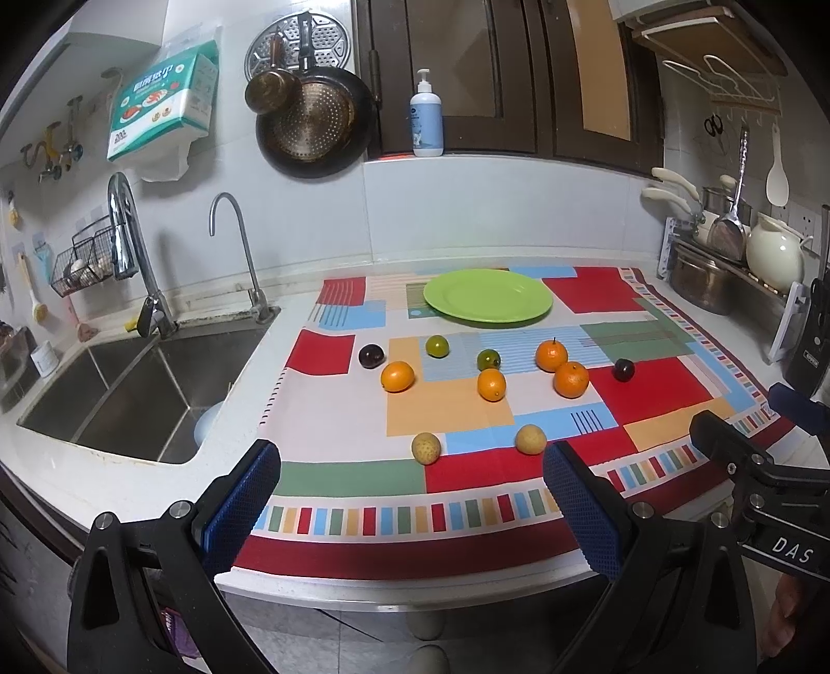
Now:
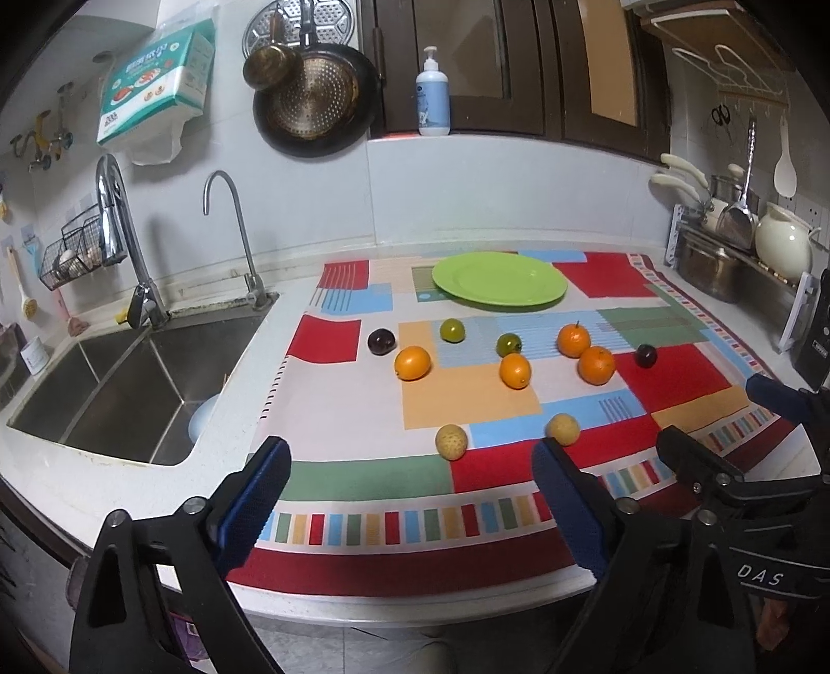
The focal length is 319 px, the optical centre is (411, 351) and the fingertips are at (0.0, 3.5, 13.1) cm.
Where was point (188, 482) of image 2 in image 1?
[192, 480]
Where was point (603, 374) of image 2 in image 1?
[576, 388]
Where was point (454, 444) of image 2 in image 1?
[427, 450]
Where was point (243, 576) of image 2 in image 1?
[240, 560]
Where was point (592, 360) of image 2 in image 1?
[565, 375]
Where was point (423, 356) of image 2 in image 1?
[407, 371]
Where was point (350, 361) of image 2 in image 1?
[343, 373]
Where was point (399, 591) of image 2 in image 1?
[378, 576]
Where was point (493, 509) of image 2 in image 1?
[459, 508]
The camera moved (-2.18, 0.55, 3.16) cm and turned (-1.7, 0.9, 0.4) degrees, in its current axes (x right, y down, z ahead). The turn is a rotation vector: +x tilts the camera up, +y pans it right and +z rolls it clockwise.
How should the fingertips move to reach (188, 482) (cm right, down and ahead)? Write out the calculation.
Same point in image 1: (192, 480)
Lens distortion: too large to triangulate
Depth by eye ≈ 21.7 cm
Right of the camera ≈ -20.1 cm
Down from the camera ≈ 11.7 cm
From the fingertips = (right, down, depth) - fingertips = (-20.1, 11.7, 21.7) - (0.0, 3.5, 13.1) = (-20.1, 8.2, 8.6) cm
Would closing now pinch that exact spot? no
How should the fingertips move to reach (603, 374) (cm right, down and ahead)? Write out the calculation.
Same point in image 1: (576, 388)
Lens distortion: too large to triangulate
Depth by eye ≈ 27.6 cm
Right of the camera ≈ 19.1 cm
Down from the camera ≈ 2.2 cm
From the fingertips = (right, down, depth) - fingertips = (19.1, 2.2, 27.6) - (0.0, 3.5, 13.1) = (19.1, -1.3, 14.5) cm
Would closing now pinch that exact spot? no
